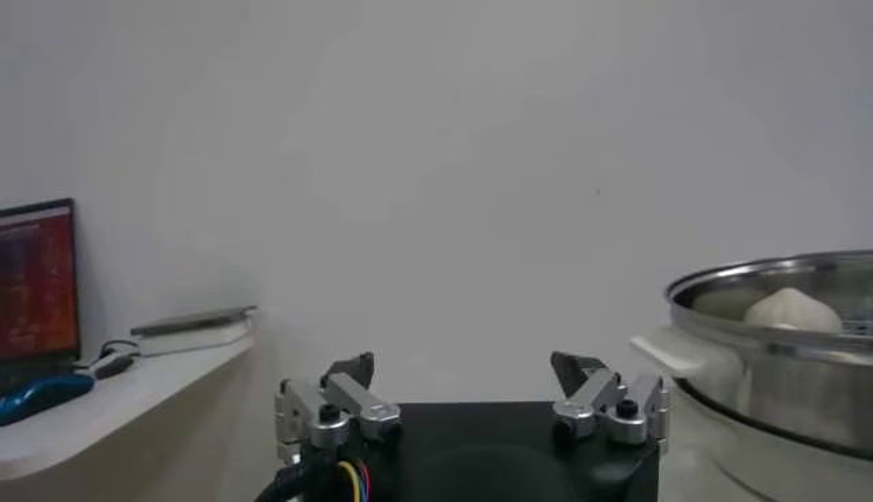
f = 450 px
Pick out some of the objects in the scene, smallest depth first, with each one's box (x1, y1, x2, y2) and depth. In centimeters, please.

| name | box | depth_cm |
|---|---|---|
| metal steamer pot | [632, 251, 873, 460] | 26.2 |
| white steamed bun | [745, 288, 842, 333] | 40.1 |
| blue computer mouse | [0, 374, 94, 426] | 44.6 |
| laptop | [0, 199, 80, 396] | 67.7 |

